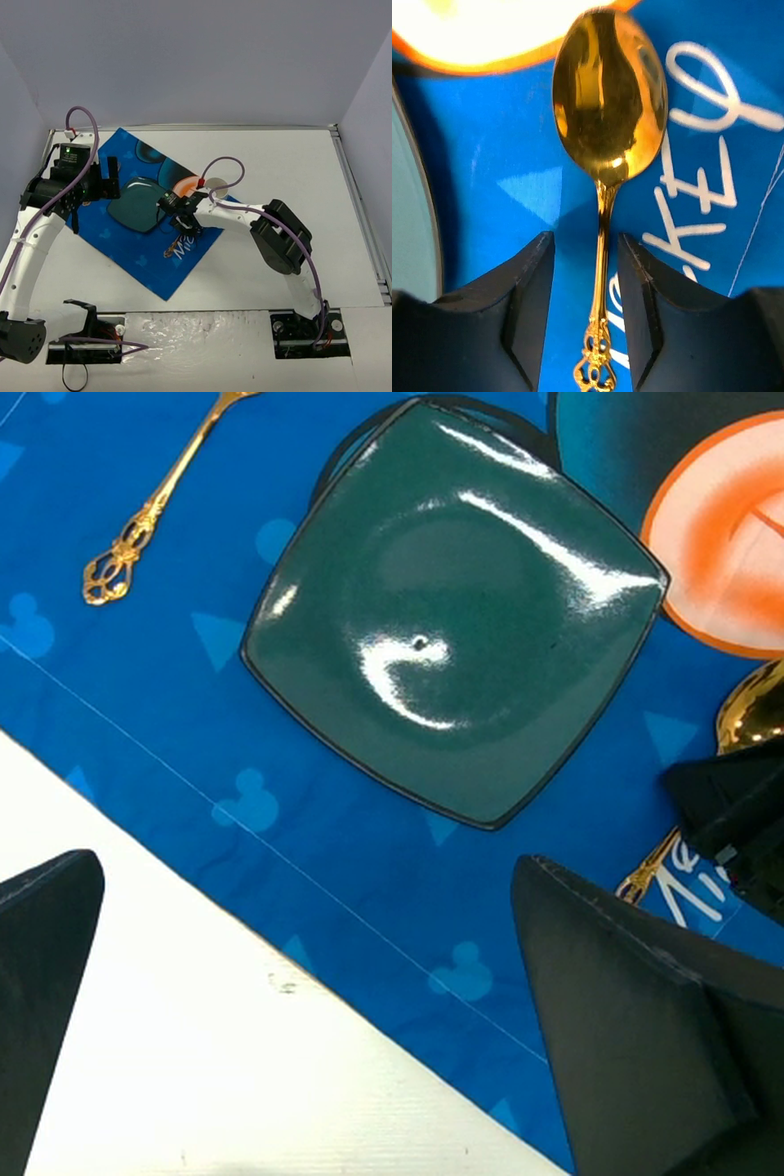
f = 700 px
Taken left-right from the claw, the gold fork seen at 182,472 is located 3.0 inches left.
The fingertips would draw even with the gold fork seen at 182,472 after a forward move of 11.2 inches.
